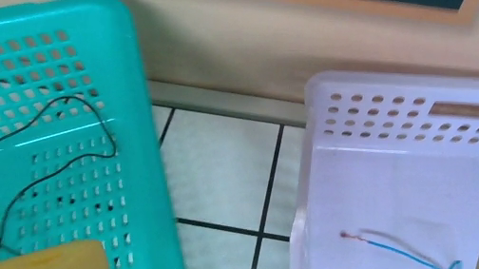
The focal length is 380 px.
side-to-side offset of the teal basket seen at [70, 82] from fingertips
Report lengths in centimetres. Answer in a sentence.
That's 17.6 cm left.
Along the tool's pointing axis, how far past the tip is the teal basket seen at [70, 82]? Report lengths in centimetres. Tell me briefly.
21.2 cm forward.
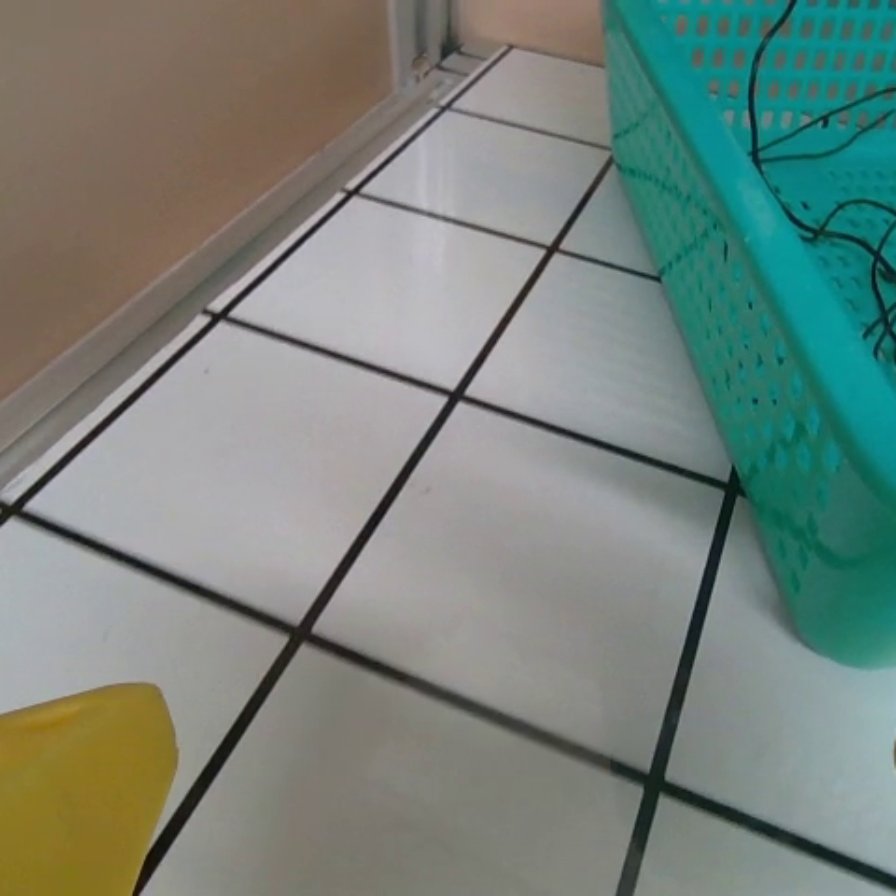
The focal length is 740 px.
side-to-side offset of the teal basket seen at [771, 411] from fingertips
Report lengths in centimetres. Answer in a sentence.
That's 6.1 cm right.
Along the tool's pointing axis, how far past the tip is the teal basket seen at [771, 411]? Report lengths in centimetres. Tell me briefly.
10.6 cm forward.
